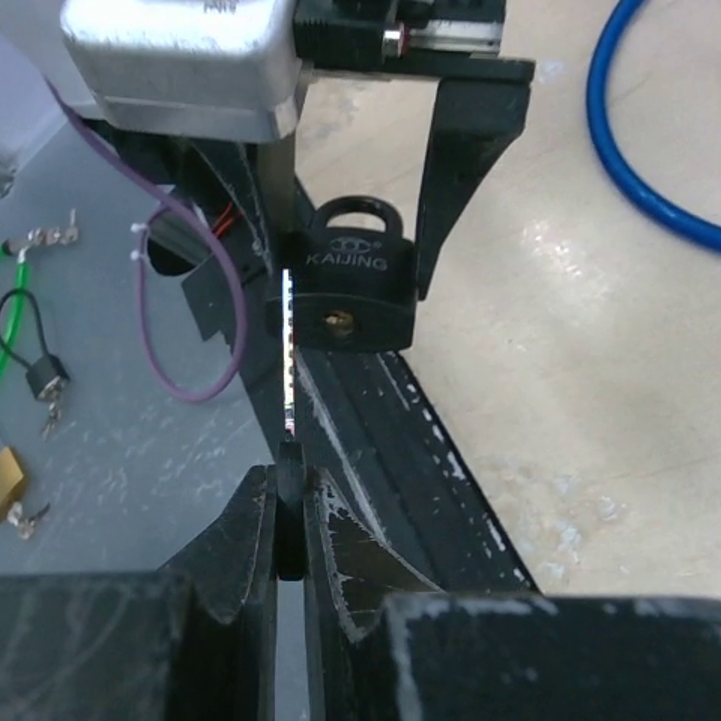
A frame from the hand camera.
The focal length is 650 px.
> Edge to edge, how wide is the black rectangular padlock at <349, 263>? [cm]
4.6
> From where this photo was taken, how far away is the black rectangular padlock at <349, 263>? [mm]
249
